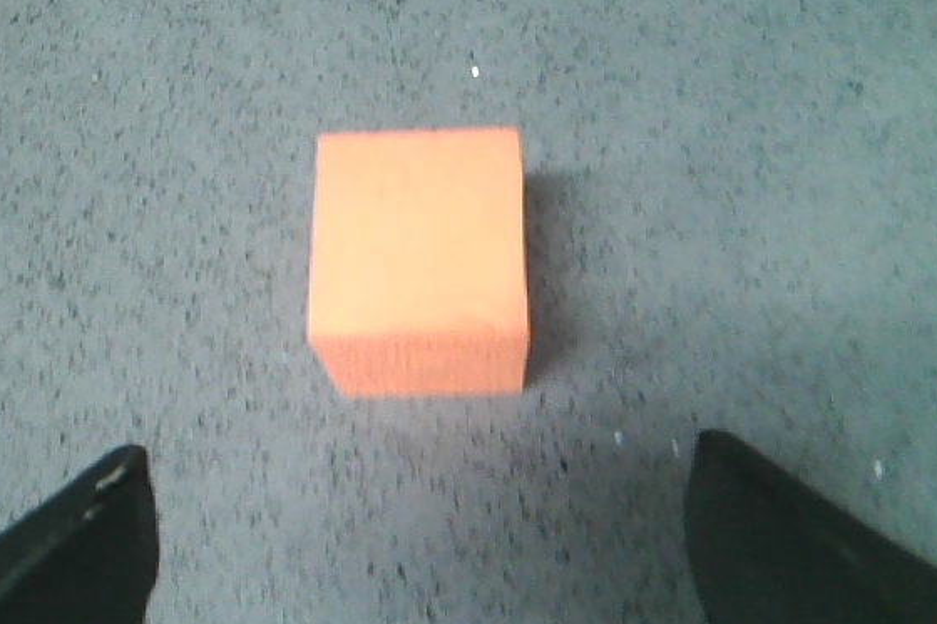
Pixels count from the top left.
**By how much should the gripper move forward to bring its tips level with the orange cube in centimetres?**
The gripper's remaining advance to be level with the orange cube is 11.1 cm.

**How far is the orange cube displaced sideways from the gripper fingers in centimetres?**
The side-to-side move that centers the gripper on the orange cube is 0.4 cm left.

